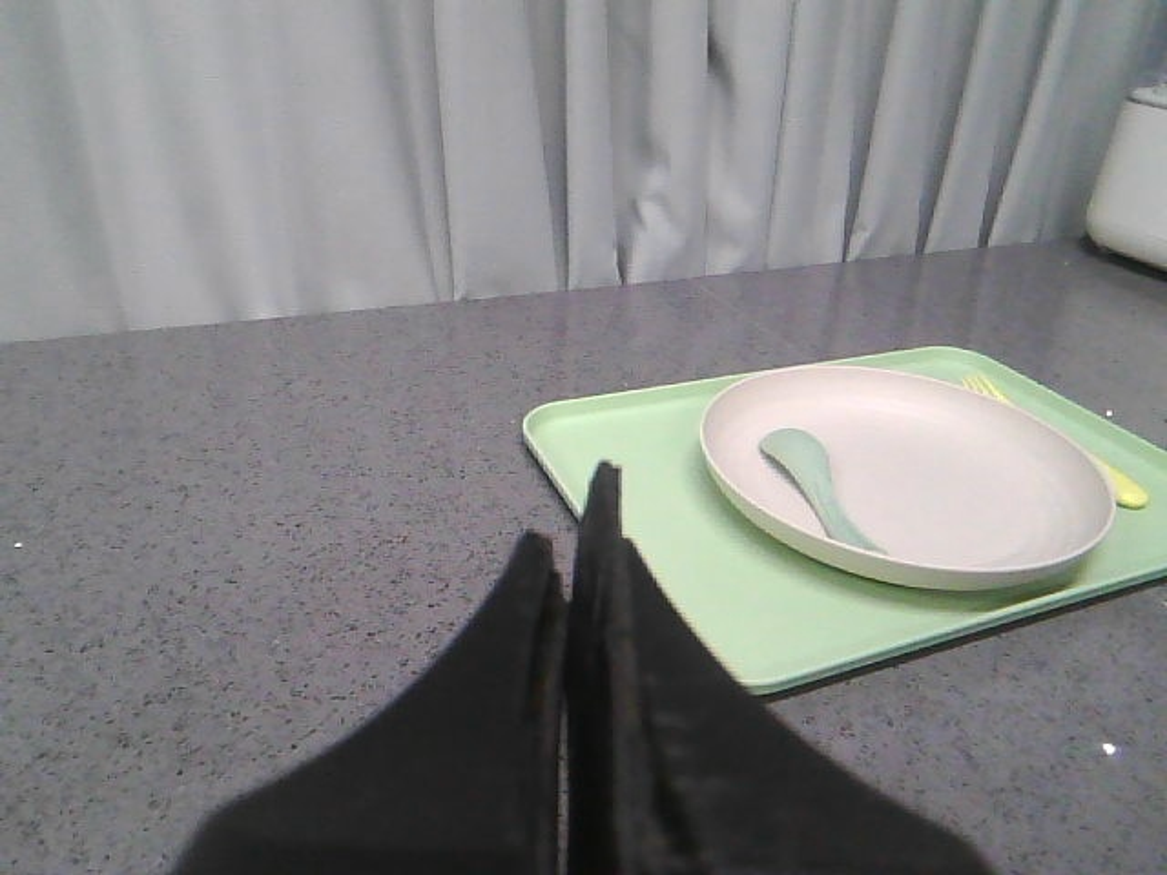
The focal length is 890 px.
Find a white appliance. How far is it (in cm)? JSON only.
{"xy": [1127, 205], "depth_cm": 93.3}
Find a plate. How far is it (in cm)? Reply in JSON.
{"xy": [974, 496], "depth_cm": 52.8}
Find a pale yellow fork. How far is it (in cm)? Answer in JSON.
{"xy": [1133, 496], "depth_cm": 53.6}
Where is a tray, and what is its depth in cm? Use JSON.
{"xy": [788, 620], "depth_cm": 42.7}
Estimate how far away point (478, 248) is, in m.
0.78
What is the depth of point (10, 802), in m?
0.33
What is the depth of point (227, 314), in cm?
73.5
